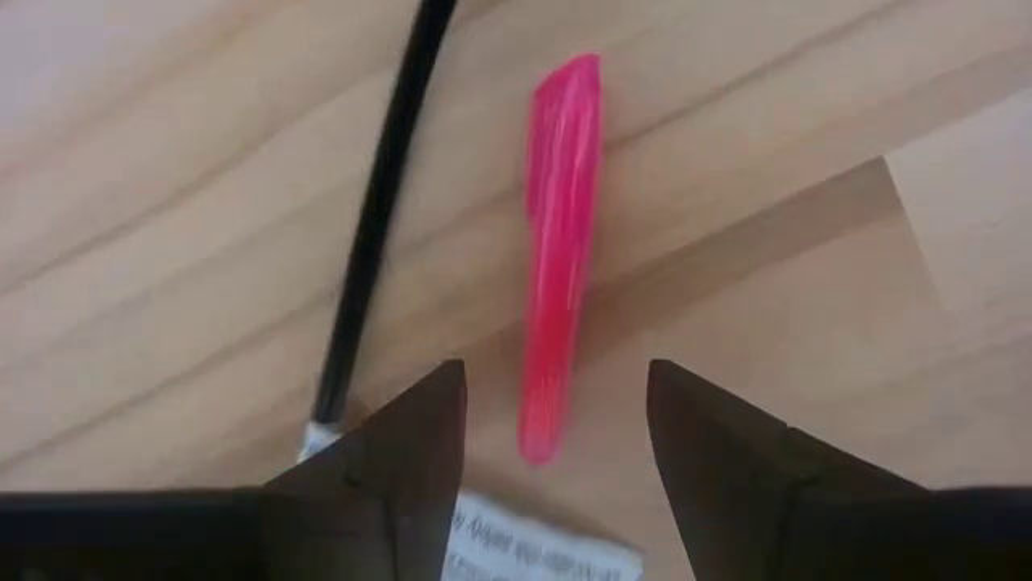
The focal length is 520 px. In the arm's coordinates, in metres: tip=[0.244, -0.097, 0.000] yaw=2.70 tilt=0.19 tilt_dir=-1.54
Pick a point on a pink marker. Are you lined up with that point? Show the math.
Pink marker: pixel (558, 257)
Spot straight below the gripper: (561, 362)
Offset right in the picture ≈ -0.001 m
Offset up in the picture ≈ 0.025 m
Picture right, in the arm's axes = (cos(yaw), sin(yaw)) = (cos(2.70), sin(2.70)) = (-0.904, 0.427)
Picture up, in the arm's axes = (-sin(yaw), cos(yaw)) = (-0.427, -0.904)
Move = offset right × picture right + offset up × picture up = -0.001 × (-0.904, 0.427) + 0.025 × (-0.427, -0.904) = (-0.010, -0.023) m
Target = tip + move = (0.244, -0.097) + (-0.010, -0.023) = (0.234, -0.120) m
Distance to move = √((-0.010)² + (-0.023)²) = 0.025 m
Lined up (within 0.02 m)? 0.025 ≥ 0.02, so no
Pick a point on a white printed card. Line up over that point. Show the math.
White printed card: pixel (532, 541)
Spot straight below the gripper: (561, 362)
Offset right in the picture ≈ -0.007 m
Offset up in the picture ≈ -0.049 m
Picture right, in the arm's axes = (cos(yaw), sin(yaw)) = (cos(2.70), sin(2.70)) = (-0.904, 0.427)
Picture up, in the arm's axes = (-sin(yaw), cos(yaw)) = (-0.427, -0.904)
Move = offset right × picture right + offset up × picture up = -0.007 × (-0.904, 0.427) + (-0.049) × (-0.427, -0.904) = (0.027, 0.041) m
Target = tip + move = (0.244, -0.097) + (0.027, 0.041) = (0.271, -0.056) m
Distance to move = √(0.027² + 0.041²) = 0.049 m
Already lined up (within 0.02 m)? 0.049 ≥ 0.02, so no
